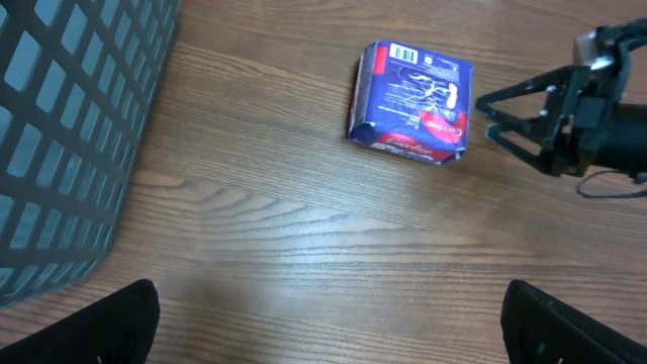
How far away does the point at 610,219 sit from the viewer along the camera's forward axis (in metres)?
0.434

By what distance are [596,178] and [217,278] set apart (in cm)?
50.6

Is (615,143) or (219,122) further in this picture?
(219,122)

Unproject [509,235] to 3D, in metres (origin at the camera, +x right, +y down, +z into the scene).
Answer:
(0.227, 0.065, 0.404)

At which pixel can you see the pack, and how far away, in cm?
(413, 99), 35.9 cm

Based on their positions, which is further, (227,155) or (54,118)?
(227,155)

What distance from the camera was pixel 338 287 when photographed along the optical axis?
35.4 cm

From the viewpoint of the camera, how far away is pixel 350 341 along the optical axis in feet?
1.129

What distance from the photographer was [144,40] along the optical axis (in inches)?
11.16

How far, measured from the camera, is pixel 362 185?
38.6 cm

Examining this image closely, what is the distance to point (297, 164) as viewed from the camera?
1.241 feet

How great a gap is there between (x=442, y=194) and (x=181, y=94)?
1.081 feet

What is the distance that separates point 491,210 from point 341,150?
20.3cm

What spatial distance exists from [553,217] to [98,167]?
50.3 cm

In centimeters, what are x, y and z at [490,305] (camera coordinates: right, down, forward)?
(19.2, 14.3, 37.9)

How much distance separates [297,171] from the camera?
376 mm

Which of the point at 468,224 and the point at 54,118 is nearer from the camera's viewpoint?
the point at 54,118

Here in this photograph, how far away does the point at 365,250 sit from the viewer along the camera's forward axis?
1.211 ft
